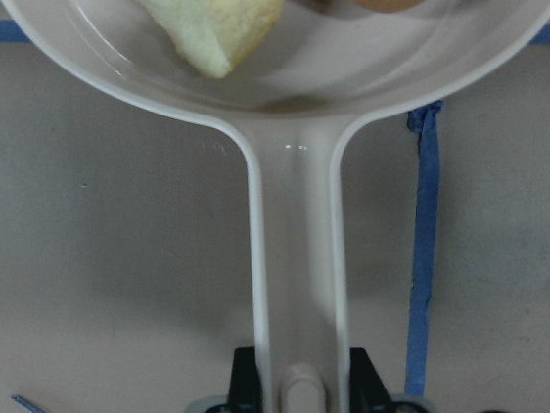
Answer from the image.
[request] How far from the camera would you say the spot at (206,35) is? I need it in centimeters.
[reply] Approx. 18.1 centimeters.
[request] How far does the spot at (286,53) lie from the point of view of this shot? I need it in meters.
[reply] Approx. 0.208 meters.
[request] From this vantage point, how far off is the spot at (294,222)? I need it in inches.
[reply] Approx. 6.1 inches.
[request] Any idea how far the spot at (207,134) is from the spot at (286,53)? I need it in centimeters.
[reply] Approx. 5.1 centimeters.
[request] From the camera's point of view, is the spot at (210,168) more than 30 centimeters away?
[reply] No.
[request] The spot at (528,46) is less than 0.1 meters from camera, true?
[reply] No.
